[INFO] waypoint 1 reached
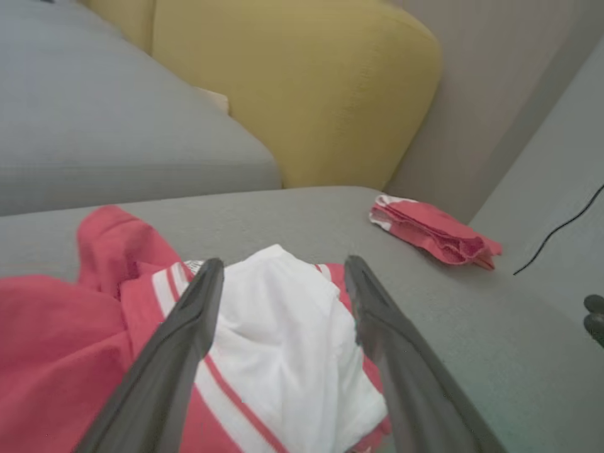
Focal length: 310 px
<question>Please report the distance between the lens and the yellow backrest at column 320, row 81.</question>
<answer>25.5 inches</answer>
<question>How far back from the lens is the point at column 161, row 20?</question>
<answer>46.9 inches</answer>
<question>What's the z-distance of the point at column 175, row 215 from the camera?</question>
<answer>12.4 inches</answer>
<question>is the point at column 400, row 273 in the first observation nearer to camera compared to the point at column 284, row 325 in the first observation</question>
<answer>No</answer>
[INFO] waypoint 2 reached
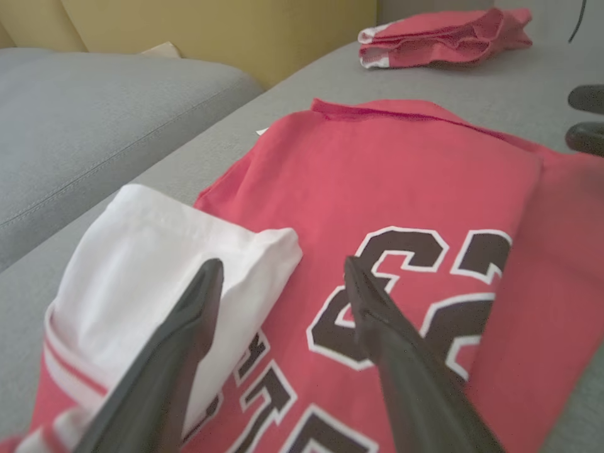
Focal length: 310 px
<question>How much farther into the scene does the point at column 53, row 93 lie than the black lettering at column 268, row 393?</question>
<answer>19.5 inches</answer>
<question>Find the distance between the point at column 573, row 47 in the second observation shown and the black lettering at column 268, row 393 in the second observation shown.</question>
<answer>19.4 inches</answer>
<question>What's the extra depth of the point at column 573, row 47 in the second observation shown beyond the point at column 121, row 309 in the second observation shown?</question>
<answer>9.2 inches</answer>
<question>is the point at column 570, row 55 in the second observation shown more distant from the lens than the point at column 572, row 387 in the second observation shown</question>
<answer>Yes</answer>
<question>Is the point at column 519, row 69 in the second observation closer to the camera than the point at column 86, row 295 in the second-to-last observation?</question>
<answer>No</answer>
